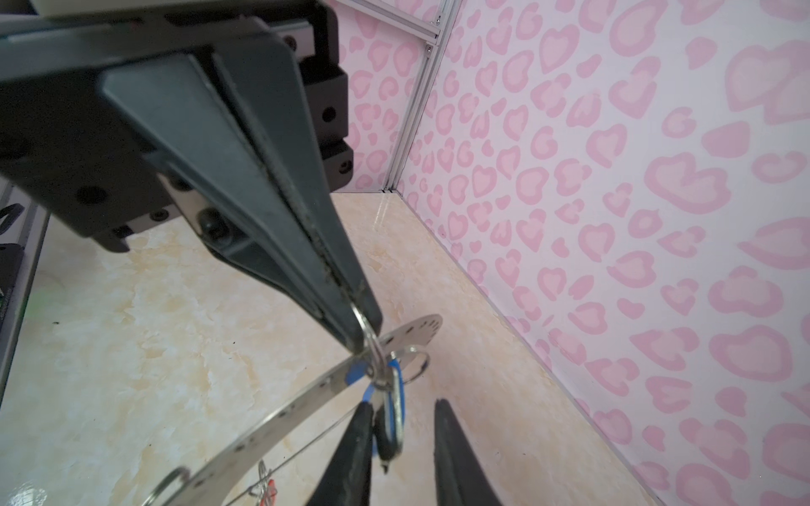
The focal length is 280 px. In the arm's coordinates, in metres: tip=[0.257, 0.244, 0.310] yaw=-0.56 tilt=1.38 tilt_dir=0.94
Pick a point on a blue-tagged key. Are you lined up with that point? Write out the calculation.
Blue-tagged key: at (396, 407)
Going straight down, the gripper lands at: (399, 416)
Error right in the image ≈ -0.006 m
Error up in the image ≈ -0.004 m
Image right, in the arm's axes = (cos(yaw), sin(yaw)) = (cos(-0.56), sin(-0.56)) = (0.847, -0.531)
Image up, in the arm's axes = (-sin(yaw), cos(yaw)) = (0.531, 0.847)
Move = error right × image right + error up × image up = -0.006 × (0.847, -0.531) + (-0.004) × (0.531, 0.847) = (-0.007, 0.000) m
Goal = tip + move = (0.257, 0.244) + (-0.007, 0.000) = (0.250, 0.244) m
Length of the move = √((-0.007)² + 0.000²) = 0.007 m
Lined up (within 0.02 m)? 0.007 < 0.02, so yes
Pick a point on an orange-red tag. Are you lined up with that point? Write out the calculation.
Orange-red tag: at (270, 485)
Going straight down, the gripper lands at: (399, 416)
Error right in the image ≈ -0.043 m
Error up in the image ≈ 0.053 m (measured parallel to the ground, though from here the point appears below the landing spot)
Image right, in the arm's axes = (cos(yaw), sin(yaw)) = (cos(-0.56), sin(-0.56)) = (0.847, -0.531)
Image up, in the arm's axes = (-sin(yaw), cos(yaw)) = (0.531, 0.847)
Move = error right × image right + error up × image up = -0.043 × (0.847, -0.531) + 0.053 × (0.531, 0.847) = (-0.008, 0.068) m
Goal = tip + move = (0.257, 0.244) + (-0.008, 0.068) = (0.249, 0.312) m
Length of the move = √((-0.008)² + 0.068²) = 0.068 m
Lined up (within 0.02 m)? 0.068 ≥ 0.02, so no
